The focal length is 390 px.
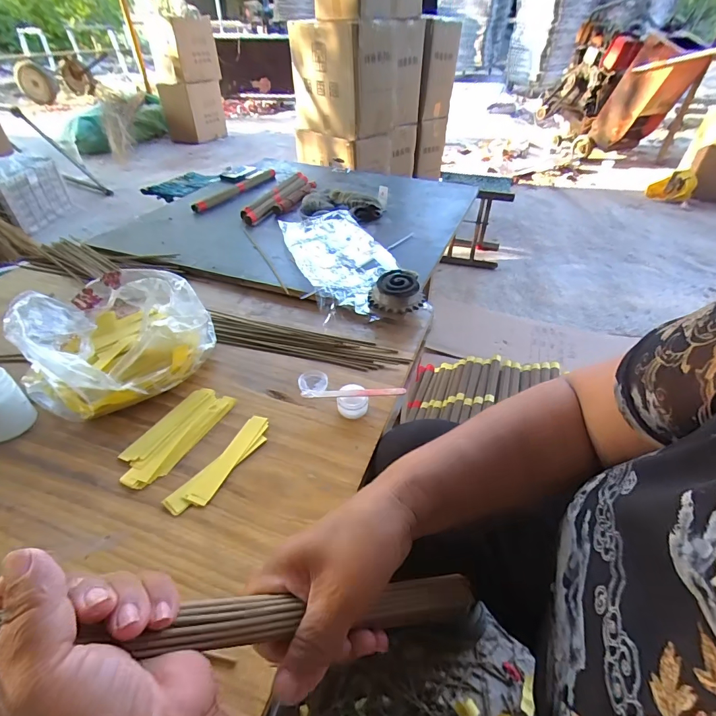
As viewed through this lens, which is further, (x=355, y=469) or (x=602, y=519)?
(x=355, y=469)

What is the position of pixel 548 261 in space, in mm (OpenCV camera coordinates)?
(797, -403, 1635)

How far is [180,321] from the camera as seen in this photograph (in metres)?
0.49

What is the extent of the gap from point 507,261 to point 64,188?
7.608 feet

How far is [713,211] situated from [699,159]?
277 mm

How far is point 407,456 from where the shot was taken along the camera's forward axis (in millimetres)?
274

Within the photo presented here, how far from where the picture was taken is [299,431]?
452 mm

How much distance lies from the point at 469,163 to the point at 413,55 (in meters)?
0.91

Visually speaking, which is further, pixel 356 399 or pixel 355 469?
pixel 356 399

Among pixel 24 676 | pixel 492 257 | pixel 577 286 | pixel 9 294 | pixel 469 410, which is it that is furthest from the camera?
pixel 492 257

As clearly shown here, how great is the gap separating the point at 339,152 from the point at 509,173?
48.93 inches

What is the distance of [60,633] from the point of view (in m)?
0.15

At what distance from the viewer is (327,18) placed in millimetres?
1601

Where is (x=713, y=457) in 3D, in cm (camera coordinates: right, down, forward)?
(15.3, 4.3, 16.9)

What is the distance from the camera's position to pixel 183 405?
472mm

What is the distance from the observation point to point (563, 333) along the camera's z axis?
1256 mm

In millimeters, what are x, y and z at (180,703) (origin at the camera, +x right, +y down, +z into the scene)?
(-73, 142, 161)

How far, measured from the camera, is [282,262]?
0.71 m

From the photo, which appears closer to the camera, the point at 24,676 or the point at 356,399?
the point at 24,676

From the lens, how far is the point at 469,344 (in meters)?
1.21

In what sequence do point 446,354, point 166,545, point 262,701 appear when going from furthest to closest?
1. point 446,354
2. point 166,545
3. point 262,701

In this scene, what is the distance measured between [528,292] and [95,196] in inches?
92.87

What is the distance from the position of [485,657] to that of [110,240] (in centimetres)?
102.3
